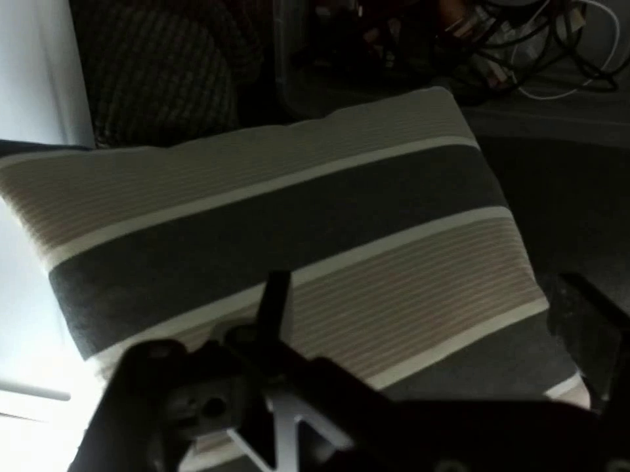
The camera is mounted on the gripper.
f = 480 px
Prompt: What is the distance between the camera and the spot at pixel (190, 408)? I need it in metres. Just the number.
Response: 0.112

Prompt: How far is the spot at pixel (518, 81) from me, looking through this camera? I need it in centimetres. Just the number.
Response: 69.6

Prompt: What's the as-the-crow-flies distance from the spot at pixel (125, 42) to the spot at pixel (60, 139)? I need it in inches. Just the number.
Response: 4.3

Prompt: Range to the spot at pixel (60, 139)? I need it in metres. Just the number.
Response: 0.437

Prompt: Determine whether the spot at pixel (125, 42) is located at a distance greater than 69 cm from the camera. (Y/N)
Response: N

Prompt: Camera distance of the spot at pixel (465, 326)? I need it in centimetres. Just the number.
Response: 36.4

